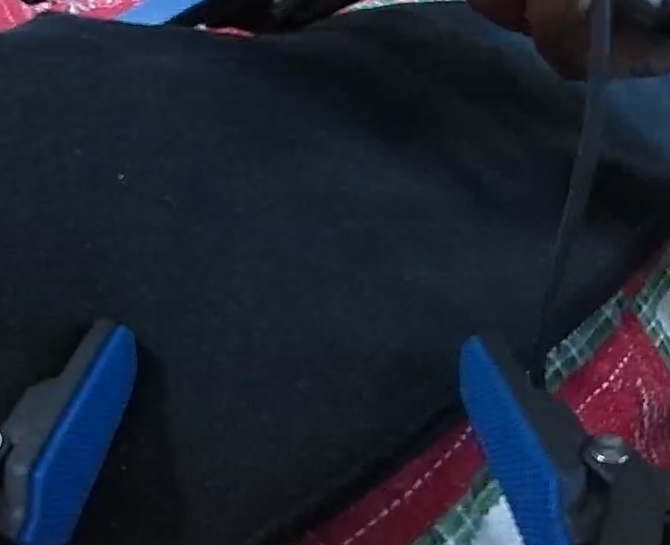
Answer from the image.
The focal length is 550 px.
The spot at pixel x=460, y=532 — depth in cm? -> 12.8 cm.
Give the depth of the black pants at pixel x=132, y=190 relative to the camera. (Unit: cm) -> 12.7 cm.
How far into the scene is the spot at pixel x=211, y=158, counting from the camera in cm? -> 14.2 cm.
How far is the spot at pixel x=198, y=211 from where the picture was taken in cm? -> 13.2 cm.
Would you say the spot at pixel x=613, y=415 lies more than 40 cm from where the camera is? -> No.
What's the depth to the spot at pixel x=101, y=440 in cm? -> 8.8 cm.
